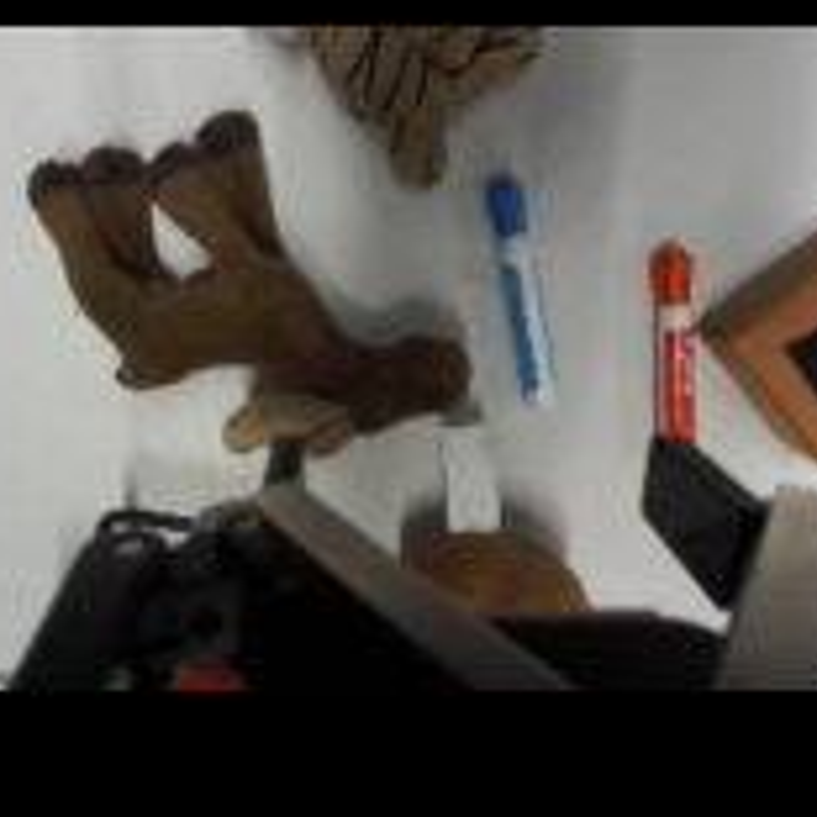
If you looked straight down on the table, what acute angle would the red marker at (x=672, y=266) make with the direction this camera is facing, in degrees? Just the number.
2
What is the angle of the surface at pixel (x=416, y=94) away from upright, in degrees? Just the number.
49
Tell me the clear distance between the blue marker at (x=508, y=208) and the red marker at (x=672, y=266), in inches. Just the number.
2
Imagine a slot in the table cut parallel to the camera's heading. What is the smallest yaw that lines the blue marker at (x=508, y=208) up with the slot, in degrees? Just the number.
9
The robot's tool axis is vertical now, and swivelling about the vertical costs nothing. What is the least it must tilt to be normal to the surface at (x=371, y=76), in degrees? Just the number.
47
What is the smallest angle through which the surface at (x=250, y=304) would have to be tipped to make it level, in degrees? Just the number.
7
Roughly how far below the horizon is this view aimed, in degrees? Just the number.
73
